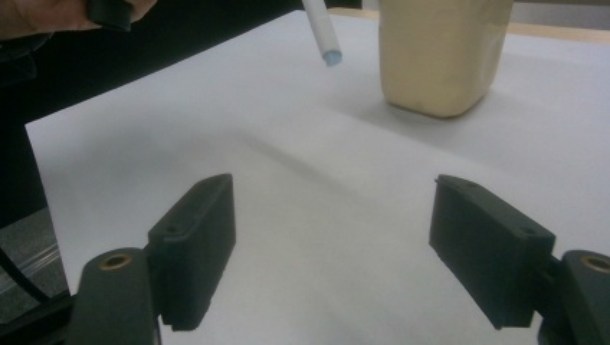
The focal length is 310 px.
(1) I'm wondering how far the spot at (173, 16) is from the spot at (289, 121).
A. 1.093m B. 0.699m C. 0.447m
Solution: B
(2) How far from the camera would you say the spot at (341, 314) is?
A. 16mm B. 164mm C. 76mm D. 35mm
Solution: B
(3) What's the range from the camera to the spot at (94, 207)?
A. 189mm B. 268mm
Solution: B
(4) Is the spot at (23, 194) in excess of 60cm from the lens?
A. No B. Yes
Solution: B
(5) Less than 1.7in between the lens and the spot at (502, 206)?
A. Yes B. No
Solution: B
